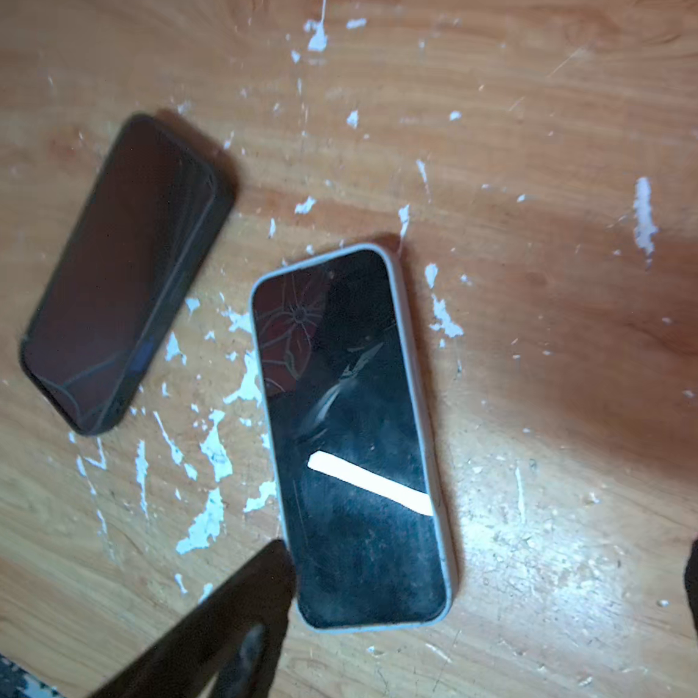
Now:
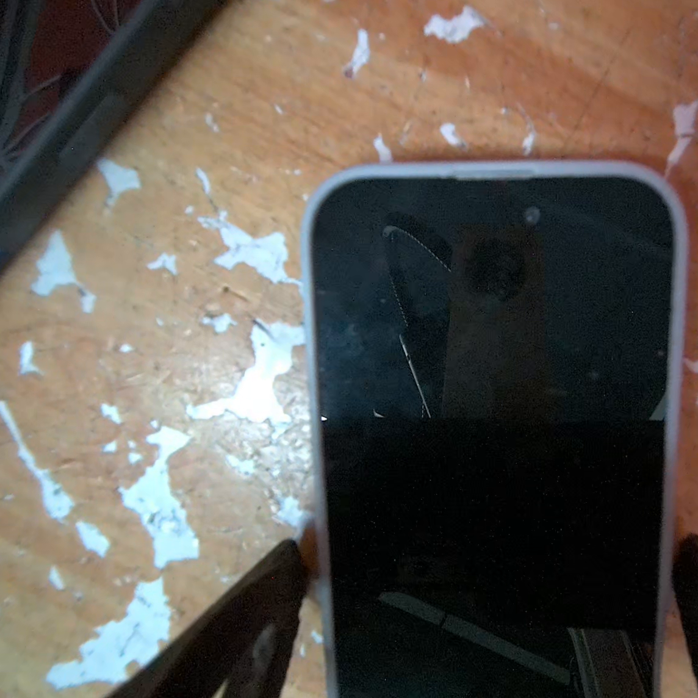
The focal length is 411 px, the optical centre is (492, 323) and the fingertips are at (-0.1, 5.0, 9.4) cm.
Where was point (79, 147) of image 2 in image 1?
[175, 295]
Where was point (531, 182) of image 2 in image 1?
[329, 261]
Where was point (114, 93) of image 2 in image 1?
[184, 271]
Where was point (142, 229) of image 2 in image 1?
[201, 323]
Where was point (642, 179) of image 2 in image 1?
[371, 248]
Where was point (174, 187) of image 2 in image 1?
[212, 302]
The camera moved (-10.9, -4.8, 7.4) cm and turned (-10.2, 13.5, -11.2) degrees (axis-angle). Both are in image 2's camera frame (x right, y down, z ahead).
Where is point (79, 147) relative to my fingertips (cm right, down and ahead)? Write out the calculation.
Match in image 1: (175, 295)
Lens distortion: small
Corrected for the turn = (175, 295) rotated by (10.2, -13.5, 11.2) degrees = (-17, 108)
Shift in x = -17 - 79 = -96 px
Pixels from centre = -17 - 492 = -509 px
Depth = (focal length * move right - pixels from centre * move ahead) / shift = (411 * (-10.9) - (-509) * 7.4) / (-96) = (-4479.9 - (-3766.6)) / (-96) = -713.3 / (-96) = 7.4 cm
Right of the camera: about -7.5 cm
Down from the camera: about -3.0 cm
From the fingertips = (right, down, depth) - fingertips = (-7.5, -3.0, 7.4) - (-0.1, 5.0, 9.4) = (-7.4, -8.0, -2.0) cm
Between the fingers? no
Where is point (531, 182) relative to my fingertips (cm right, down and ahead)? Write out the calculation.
Match in image 1: (329, 261)
Lens distortion: small
Corrected for the turn = (329, 261) rotated by (10.2, -13.5, 11.2) degrees = (217, 121)
Shift in x = 217 - 531 = -314 px
Pixels from centre = 217 - 492 = -275 px
Depth = (focal length * move right - pixels from centre * move ahead) / shift = (411 * (-10.9) - (-275) * 7.4) / (-314) = (-4479.9 - (-2035)) / (-314) = -2444.9 / (-314) = 7.8 cm
Right of the camera: about 0.7 cm
Down from the camera: about -2.5 cm
From the fingertips = (right, down, depth) - fingertips = (0.7, -2.5, 7.8) - (-0.1, 5.0, 9.4) = (0.8, -7.5, -1.6) cm
Between the fingers? no
